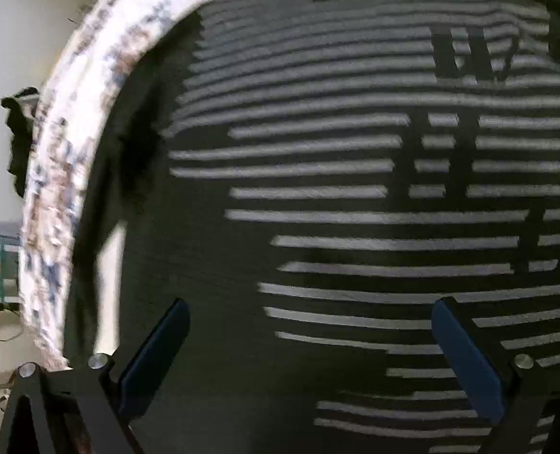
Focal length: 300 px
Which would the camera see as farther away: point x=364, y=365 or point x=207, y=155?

Point x=207, y=155

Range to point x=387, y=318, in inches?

6.7 inches

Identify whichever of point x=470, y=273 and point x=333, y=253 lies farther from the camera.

Point x=333, y=253

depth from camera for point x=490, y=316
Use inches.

5.5 inches

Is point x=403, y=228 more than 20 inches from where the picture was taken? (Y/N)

N

